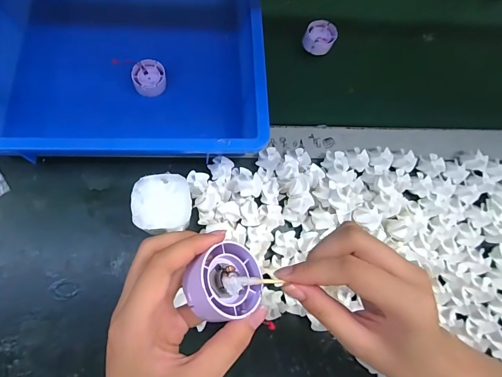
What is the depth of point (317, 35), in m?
0.482
